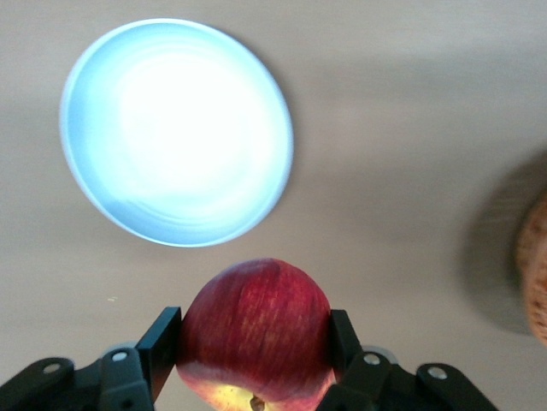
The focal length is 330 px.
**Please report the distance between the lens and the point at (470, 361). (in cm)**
The depth is 42.2 centimeters.

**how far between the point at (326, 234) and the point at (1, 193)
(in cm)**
Somewhere around 33.6 centimeters.

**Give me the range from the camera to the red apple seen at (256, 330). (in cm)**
It's about 12.4 centimeters away.

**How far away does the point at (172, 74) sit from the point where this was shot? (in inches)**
Approximately 11.1 inches.

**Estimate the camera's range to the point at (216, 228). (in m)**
That's 0.330 meters.

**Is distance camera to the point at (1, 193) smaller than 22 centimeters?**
No

